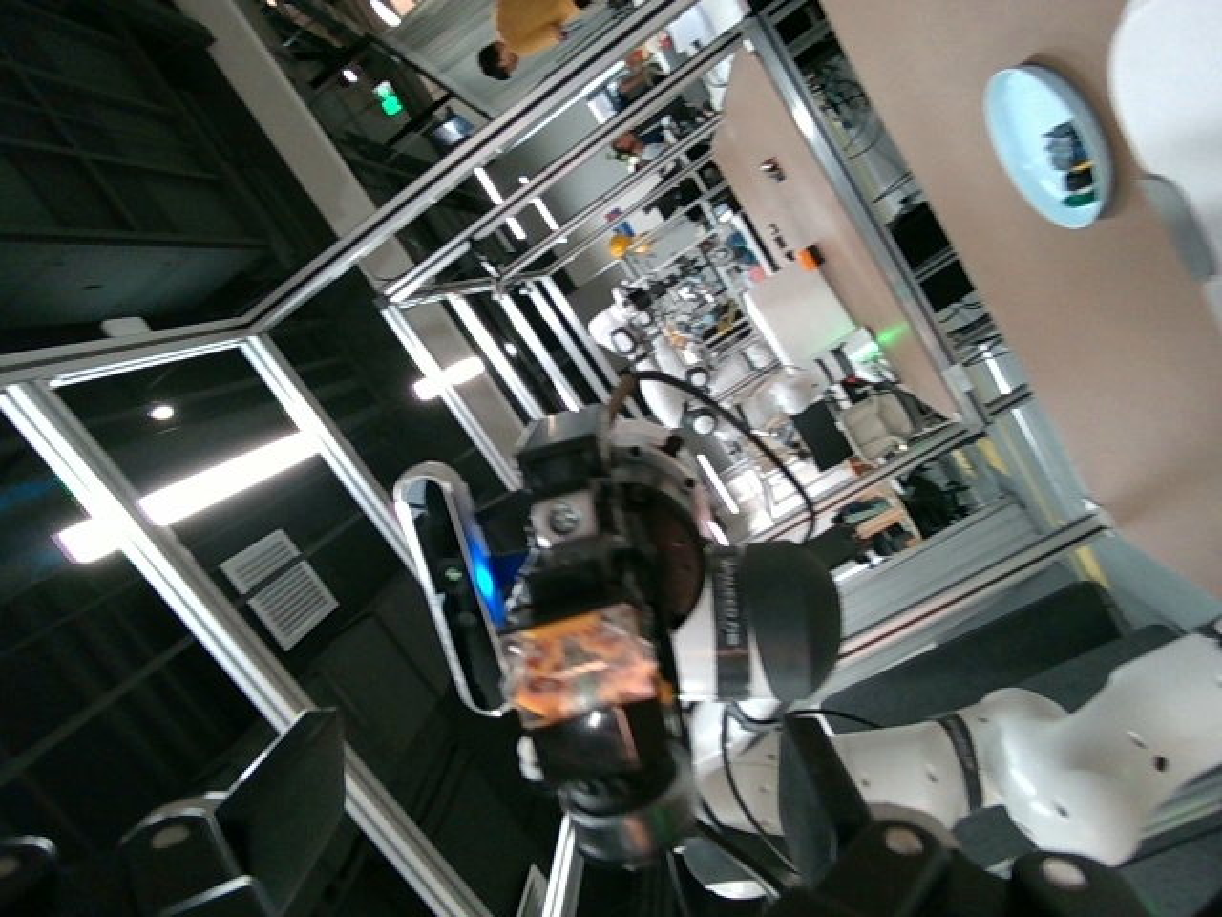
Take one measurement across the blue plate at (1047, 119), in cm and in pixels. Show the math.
Actual span: about 18.2 cm
Edges: (1010, 69), (1093, 222)
Apparent span = sqrt((1093 - 1010)^2 + (222 - 69)^2) = 174 px
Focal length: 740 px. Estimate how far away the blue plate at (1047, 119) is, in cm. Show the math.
Distance from the camera = focal length * actual span / apparent span = 740 * 18.2 / 174 = 77.4 cm
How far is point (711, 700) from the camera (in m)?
0.477
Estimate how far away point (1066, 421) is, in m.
1.233
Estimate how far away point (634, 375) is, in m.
0.399
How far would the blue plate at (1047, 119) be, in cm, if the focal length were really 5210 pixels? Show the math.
Distance from the camera = focal length * actual span / apparent span = 5210 * 18.2 / 174 = 545.0 cm
